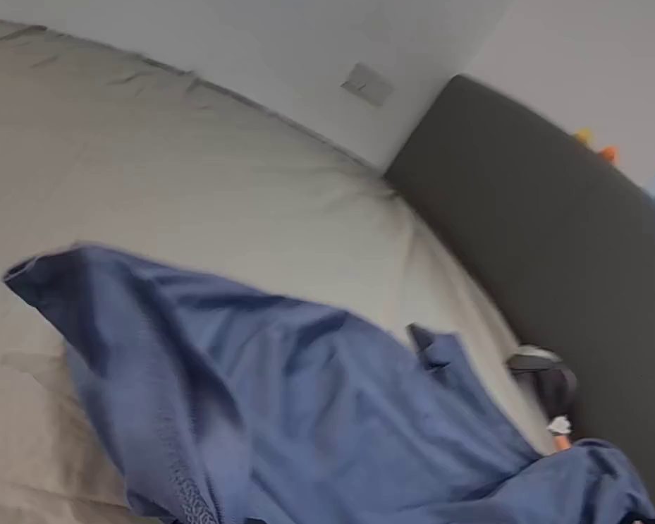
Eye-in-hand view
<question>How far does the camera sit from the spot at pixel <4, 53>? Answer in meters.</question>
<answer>0.602 meters or so.</answer>
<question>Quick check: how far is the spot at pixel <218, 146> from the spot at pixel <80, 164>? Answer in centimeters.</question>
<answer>Somewhere around 33.9 centimeters.</answer>
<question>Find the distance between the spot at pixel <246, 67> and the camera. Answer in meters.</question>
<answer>I'd say 1.217 meters.</answer>
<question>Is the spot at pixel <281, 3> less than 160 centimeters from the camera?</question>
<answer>yes</answer>
